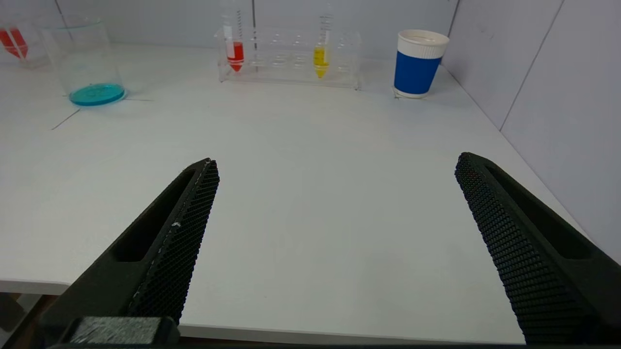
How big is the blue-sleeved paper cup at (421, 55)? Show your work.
Physical span ≈ 11.1 cm
Endpoints: (418, 98), (424, 30)
Span in the image = sqrt((424 - 418)^2 + (98 - 30)^2) = 68 px
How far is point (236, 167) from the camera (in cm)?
34.5
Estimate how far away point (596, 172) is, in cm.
28.7
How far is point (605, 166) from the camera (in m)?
0.279
